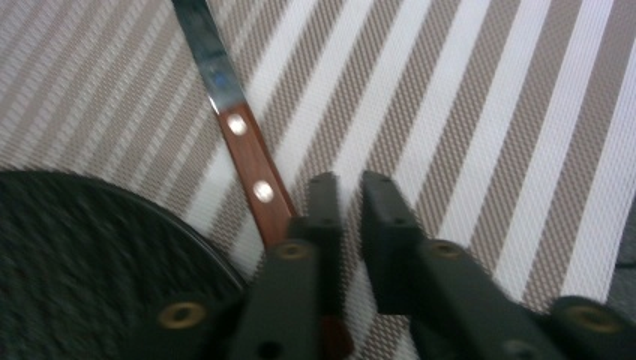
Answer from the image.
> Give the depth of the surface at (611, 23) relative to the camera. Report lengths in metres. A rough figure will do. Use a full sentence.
The surface at (611, 23) lies at roughly 0.13 meters from the camera.
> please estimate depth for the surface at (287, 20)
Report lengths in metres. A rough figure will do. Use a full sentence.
The surface at (287, 20) appears at a camera distance of 0.14 meters.
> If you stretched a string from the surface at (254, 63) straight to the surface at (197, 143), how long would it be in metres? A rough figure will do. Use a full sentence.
As the crow flies, the surface at (254, 63) to the surface at (197, 143) is 0.04 meters.
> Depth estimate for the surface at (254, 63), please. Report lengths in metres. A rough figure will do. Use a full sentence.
The range from the camera to the surface at (254, 63) is 0.14 meters.
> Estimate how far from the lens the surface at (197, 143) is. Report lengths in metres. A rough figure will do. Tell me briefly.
The camera depth at the surface at (197, 143) is 0.13 meters.
